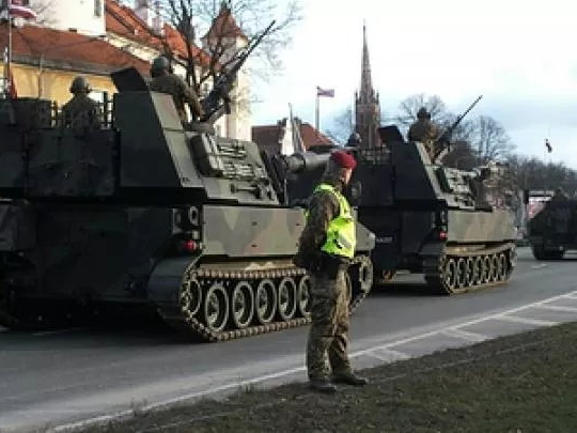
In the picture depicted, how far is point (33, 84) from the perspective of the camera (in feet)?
165

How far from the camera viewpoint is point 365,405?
7286 mm

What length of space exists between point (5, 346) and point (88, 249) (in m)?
1.65

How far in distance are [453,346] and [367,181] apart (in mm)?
9165

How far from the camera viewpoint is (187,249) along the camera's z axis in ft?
39.2

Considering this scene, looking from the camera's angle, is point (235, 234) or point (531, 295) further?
point (531, 295)

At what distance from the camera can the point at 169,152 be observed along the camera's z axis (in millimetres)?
12177

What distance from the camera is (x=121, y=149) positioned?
12441 millimetres

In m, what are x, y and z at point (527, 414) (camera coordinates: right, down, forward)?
(1.64, 1.36, 6.90)

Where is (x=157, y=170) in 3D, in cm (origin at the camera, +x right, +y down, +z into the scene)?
(-159, -56, 1217)

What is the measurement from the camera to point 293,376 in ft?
30.9

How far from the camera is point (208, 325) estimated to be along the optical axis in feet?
39.7

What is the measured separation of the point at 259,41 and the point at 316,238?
3653 centimetres

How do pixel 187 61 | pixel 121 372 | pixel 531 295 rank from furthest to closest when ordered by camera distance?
pixel 187 61
pixel 531 295
pixel 121 372

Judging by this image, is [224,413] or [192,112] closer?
[224,413]

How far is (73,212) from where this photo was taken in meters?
12.9

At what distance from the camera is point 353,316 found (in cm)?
1553

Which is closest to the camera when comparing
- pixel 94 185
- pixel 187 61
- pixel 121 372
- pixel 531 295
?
pixel 121 372

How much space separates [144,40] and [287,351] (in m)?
40.4

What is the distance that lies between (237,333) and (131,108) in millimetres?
3065

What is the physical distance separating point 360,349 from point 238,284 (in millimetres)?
1990

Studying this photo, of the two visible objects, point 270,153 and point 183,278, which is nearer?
point 183,278

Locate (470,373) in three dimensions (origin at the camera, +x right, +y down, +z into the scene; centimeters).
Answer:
(158, 136, 868)
